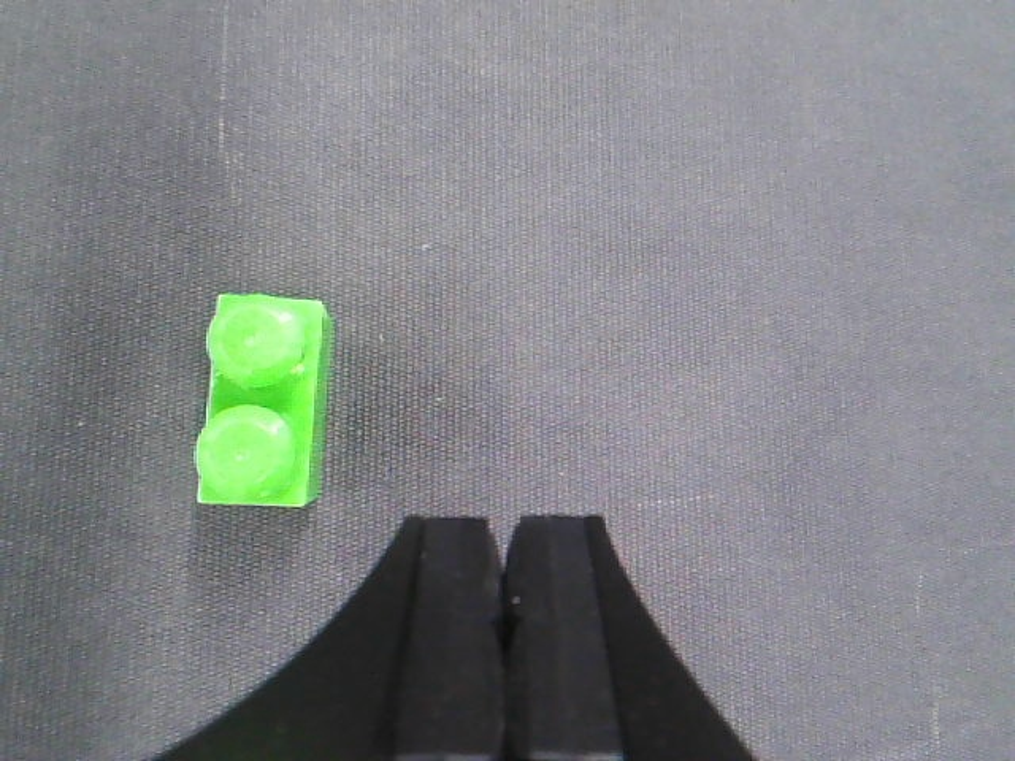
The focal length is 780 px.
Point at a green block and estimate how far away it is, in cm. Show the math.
Position in the image: (259, 455)
Edge pixels: (255, 502), (272, 297)
Size in pixels = sqrt((272 - 255)^2 + (502 - 297)^2) = 206 px
Physical size ≈ 5.8 cm
Depth = focal length * physical size / size in pixels = 780 * 5.8 / 206 = 22.0 cm
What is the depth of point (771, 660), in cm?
26.6
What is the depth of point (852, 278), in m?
0.29
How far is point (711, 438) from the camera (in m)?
0.28
